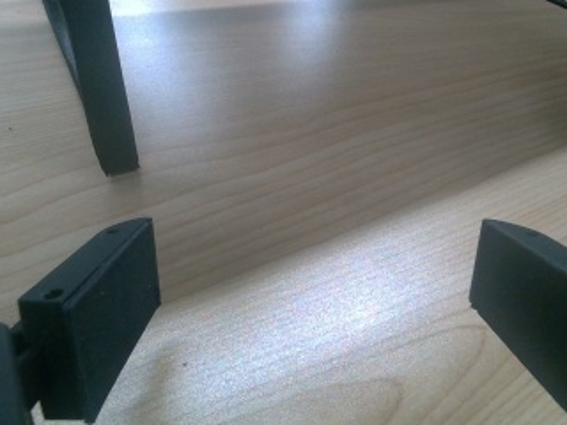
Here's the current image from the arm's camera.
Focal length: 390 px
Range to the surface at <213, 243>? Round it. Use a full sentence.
From where the picture was taken, the surface at <213, 243> is about 14 cm away.
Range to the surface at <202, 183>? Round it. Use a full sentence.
From where the picture was taken, the surface at <202, 183> is about 16 cm away.
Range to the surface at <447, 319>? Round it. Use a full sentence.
From where the picture was taken, the surface at <447, 319> is about 13 cm away.
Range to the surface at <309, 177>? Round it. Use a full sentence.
From where the picture was taken, the surface at <309, 177> is about 17 cm away.
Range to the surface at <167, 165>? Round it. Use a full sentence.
From where the picture was taken, the surface at <167, 165> is about 17 cm away.
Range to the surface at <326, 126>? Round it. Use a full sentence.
From where the picture was taken, the surface at <326, 126> is about 20 cm away.
